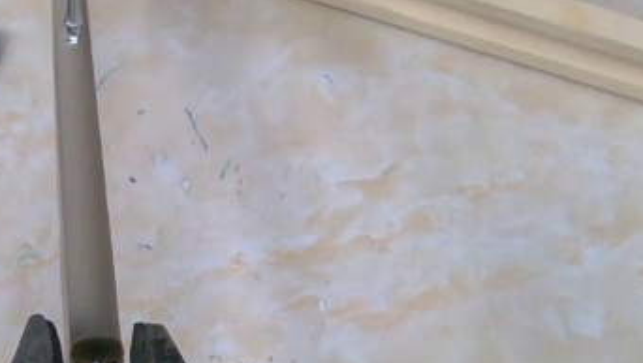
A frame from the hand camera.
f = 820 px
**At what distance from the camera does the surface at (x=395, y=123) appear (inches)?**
15.3 inches.

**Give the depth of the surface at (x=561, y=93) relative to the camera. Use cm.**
39.3 centimetres.

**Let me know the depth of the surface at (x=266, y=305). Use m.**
0.359 metres.

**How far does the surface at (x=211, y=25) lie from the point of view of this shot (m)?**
0.411 metres.

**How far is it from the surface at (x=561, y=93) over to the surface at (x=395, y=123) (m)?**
0.072 metres.

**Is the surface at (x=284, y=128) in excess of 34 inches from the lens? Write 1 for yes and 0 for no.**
0

